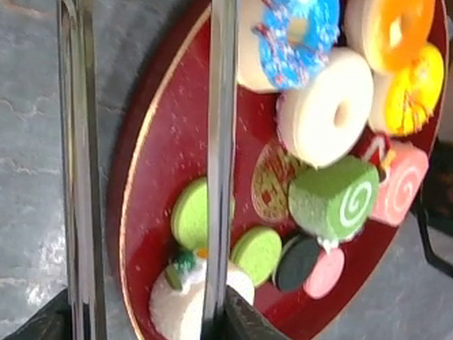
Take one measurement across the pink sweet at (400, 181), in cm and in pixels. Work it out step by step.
True size ≈ 5.9 cm
Opposite edges: (386, 222), (413, 145)
Apparent size = √((413 − 386)² + (222 − 145)²) = 82 px
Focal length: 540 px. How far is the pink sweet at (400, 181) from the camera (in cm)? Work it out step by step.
Distance = focal length × true size ÷ apparent size = 540 × 5.9 ÷ 82 = 38.9 cm
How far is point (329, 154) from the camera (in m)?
0.33
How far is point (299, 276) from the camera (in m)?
0.40
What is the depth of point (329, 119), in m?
0.31
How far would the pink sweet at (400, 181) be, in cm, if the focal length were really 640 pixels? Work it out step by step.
Distance = focal length × true size ÷ apparent size = 640 × 5.9 ÷ 82 = 46.0 cm
